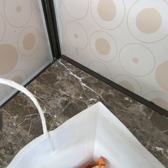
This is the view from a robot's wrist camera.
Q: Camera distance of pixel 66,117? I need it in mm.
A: 475mm
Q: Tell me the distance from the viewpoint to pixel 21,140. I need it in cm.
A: 42.5cm
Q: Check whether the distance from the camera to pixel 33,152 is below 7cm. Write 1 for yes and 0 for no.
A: 0
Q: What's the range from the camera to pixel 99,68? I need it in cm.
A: 60.2cm
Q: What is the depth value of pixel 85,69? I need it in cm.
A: 61.3cm
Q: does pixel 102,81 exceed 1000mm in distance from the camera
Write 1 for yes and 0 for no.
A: 0
